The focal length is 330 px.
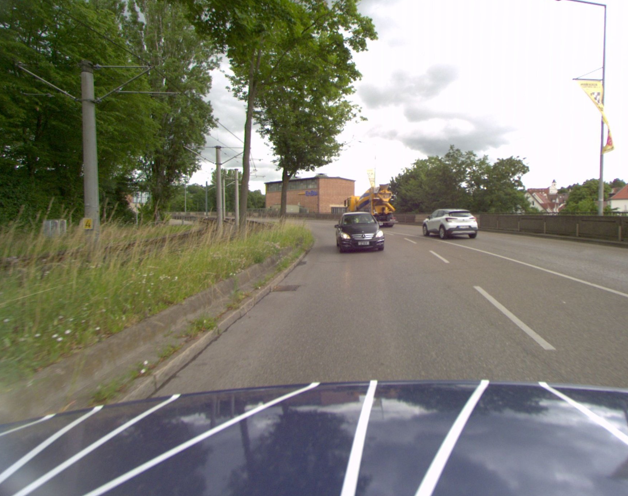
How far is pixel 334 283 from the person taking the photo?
806 centimetres

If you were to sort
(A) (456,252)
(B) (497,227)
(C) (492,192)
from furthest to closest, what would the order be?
(C) (492,192) → (B) (497,227) → (A) (456,252)

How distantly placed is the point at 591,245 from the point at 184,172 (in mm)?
39115

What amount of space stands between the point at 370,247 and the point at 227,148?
17.9 metres

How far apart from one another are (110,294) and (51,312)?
472 millimetres

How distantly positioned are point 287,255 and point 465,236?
7987mm

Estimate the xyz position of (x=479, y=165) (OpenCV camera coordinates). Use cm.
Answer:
(1747, -855, 3151)

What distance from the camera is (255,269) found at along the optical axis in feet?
26.6

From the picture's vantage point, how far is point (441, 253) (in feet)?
39.4

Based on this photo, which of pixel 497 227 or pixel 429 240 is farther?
pixel 497 227

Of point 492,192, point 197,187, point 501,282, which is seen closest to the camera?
point 501,282

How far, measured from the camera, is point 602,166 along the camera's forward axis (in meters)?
12.0

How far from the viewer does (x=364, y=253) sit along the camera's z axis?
42.6 feet

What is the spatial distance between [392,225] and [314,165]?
12097 mm

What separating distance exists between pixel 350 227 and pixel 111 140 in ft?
68.6

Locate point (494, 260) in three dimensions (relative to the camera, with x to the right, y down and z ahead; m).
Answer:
(5.76, 0.42, 9.66)

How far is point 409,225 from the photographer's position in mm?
30783

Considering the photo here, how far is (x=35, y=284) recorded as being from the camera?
3.88m

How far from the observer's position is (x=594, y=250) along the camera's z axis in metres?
10.1

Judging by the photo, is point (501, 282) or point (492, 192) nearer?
point (501, 282)

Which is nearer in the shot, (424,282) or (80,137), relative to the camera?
(424,282)

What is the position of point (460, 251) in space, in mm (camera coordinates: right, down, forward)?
(5751, 152, 12061)

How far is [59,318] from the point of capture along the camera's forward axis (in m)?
3.60
